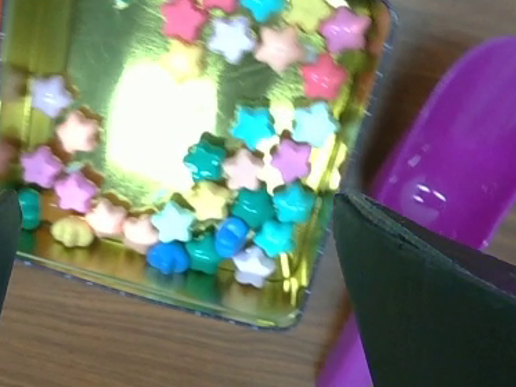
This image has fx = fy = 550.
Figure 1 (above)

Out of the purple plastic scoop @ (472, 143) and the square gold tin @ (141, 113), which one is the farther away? square gold tin
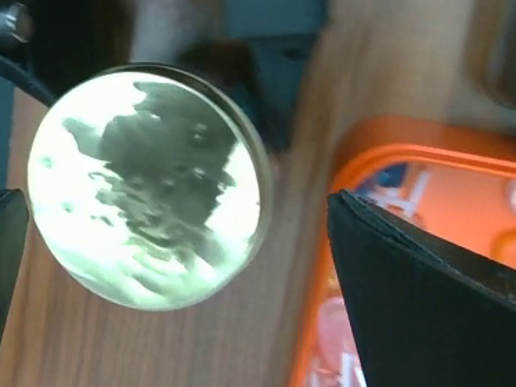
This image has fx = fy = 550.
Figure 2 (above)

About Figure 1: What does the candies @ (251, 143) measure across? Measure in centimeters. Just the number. 2.1
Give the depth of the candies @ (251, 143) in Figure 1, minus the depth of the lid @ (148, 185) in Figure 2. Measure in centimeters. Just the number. 10.5
